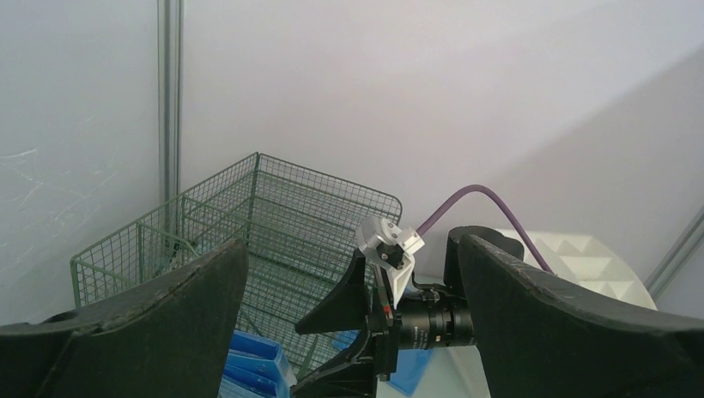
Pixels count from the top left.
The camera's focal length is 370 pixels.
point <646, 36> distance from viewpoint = 662 mm.
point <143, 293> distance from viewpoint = 88 mm.
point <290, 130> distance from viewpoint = 736 mm.
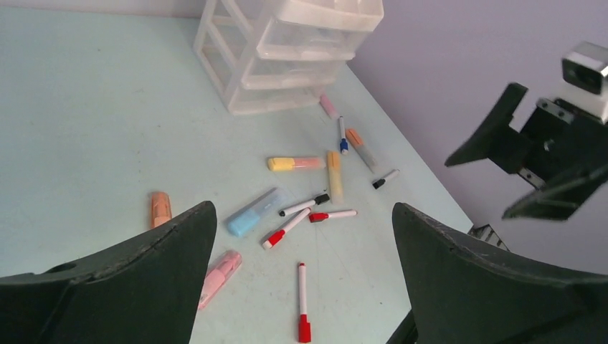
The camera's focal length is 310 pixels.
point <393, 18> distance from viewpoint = 800 mm.
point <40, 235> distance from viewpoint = 320 mm.
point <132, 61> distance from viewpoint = 499 mm.
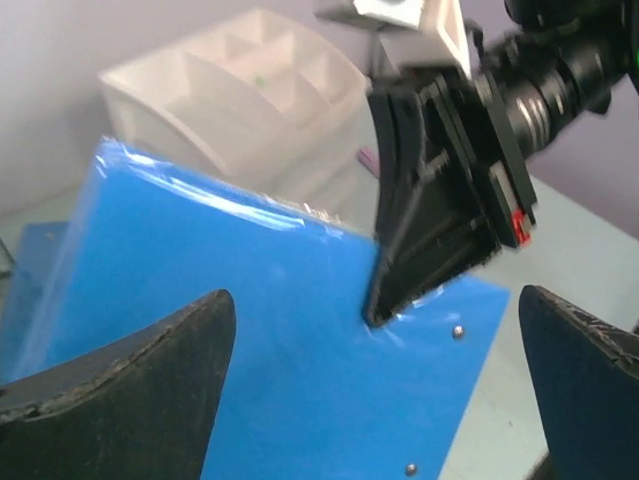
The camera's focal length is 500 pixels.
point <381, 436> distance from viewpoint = 276 mm.
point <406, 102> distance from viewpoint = 225 mm.
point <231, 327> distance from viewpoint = 150 mm.
